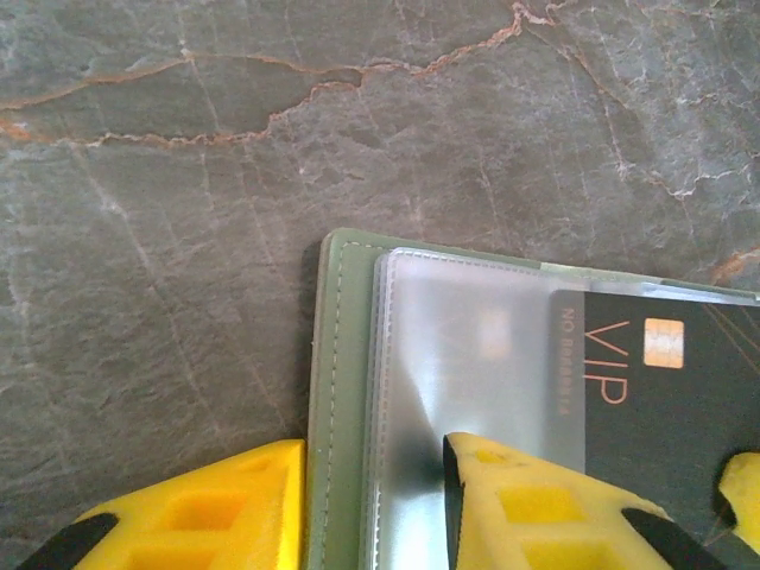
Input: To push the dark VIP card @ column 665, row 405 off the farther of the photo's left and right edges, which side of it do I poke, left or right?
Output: right
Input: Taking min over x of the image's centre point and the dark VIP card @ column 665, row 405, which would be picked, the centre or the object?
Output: the centre
